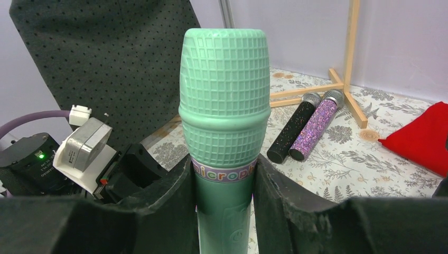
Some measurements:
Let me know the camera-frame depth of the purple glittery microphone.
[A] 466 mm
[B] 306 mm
[A]
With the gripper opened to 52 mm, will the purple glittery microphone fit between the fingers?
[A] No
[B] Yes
[B]
